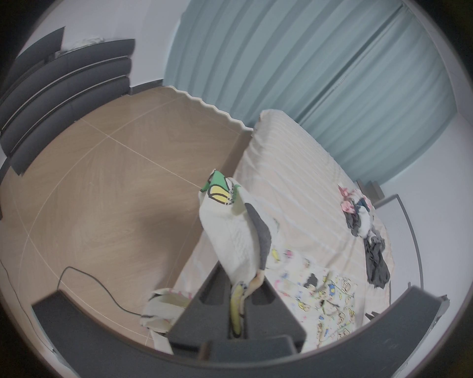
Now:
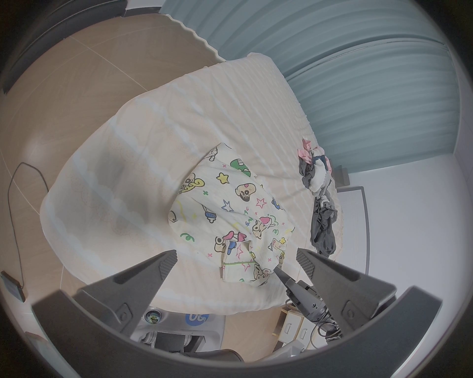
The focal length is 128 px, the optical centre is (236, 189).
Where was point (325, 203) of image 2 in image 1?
[373, 238]
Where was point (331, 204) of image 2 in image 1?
[378, 236]
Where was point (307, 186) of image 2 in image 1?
[356, 234]
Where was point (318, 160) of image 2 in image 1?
[360, 208]
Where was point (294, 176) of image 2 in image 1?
[347, 237]
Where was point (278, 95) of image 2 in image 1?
[308, 156]
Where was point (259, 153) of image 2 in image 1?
[324, 242]
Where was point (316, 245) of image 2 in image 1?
[373, 282]
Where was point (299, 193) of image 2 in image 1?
[353, 249]
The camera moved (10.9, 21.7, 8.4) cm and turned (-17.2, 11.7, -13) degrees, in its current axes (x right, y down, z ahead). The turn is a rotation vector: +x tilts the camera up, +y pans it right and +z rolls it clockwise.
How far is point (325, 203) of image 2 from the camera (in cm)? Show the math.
Match in image 1: (373, 238)
Lens distortion: too large to triangulate
Depth ~ 74.8 cm
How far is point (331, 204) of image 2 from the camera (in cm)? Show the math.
Match in image 1: (378, 236)
Lens distortion: too large to triangulate
Depth ~ 76.0 cm
